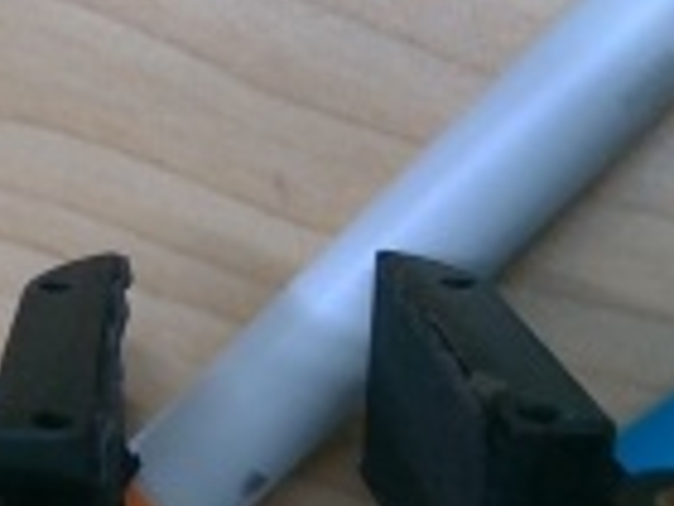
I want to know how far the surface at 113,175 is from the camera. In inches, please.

Approx. 5.1 in

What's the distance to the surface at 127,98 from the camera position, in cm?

Approx. 13.2 cm

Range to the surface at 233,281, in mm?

Approx. 127 mm

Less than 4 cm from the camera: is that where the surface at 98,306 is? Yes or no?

No

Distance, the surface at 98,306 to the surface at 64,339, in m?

Approx. 0.006 m

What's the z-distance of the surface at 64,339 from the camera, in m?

Approx. 0.080 m

